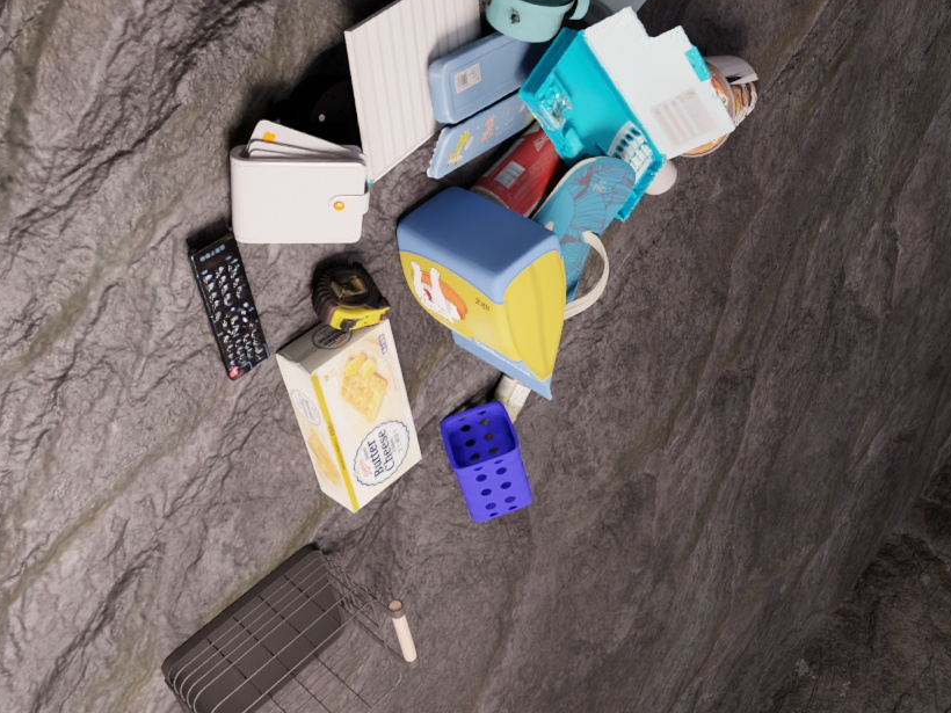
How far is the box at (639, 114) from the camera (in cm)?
114.0
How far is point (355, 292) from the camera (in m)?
1.017
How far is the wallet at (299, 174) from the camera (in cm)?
92.1
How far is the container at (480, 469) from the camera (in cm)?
129.2
